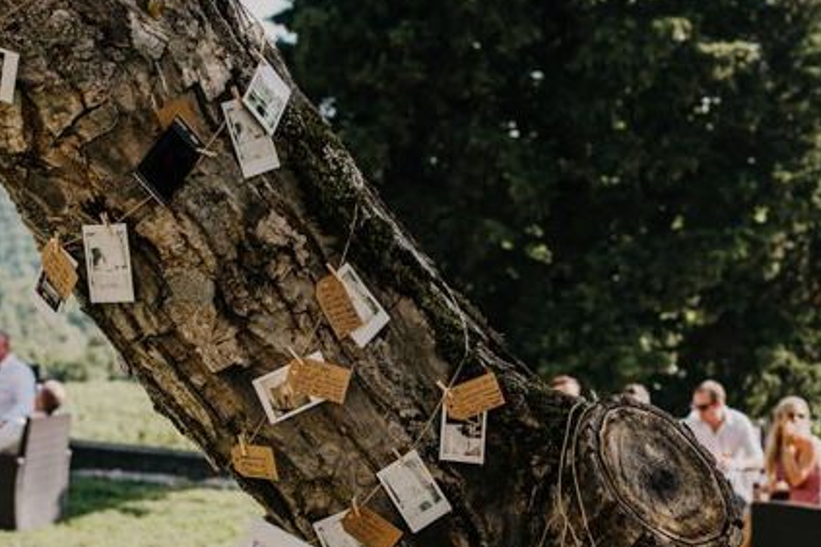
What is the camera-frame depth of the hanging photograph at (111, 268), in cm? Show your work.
Edges: (105, 222), (113, 304)
Real size across the line of sight: about 11.9 cm
Size in the image = sqrt((113 - 105)^2 + (304 - 222)^2) = 82 px
Focal length: about 1300 px
Distance from the camera = focal length * real size / size in the image = 1300 * 11.9 / 82 = 188.7 cm
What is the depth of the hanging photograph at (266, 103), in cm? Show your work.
Edges: (263, 61), (272, 135)
Real size across the line of sight: about 11.2 cm
Size in the image = sqrt((272 - 263)^2 + (135 - 61)^2) = 75 px
Distance from the camera = focal length * real size / size in the image = 1300 * 11.2 / 75 = 194.1 cm
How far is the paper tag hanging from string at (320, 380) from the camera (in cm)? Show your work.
Edges: (288, 367), (348, 389)
Real size across the line of sight: about 9.8 cm
Size in the image = sqrt((348 - 288)^2 + (389 - 367)^2) = 64 px
Distance from the camera = focal length * real size / size in the image = 1300 * 9.8 / 64 = 199.1 cm
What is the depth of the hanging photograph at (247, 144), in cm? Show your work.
Edges: (237, 99), (262, 175)
Real size across the line of sight: about 11.8 cm
Size in the image = sqrt((262 - 237)^2 + (175 - 99)^2) = 80 px
Distance from the camera = focal length * real size / size in the image = 1300 * 11.8 / 80 = 191.8 cm
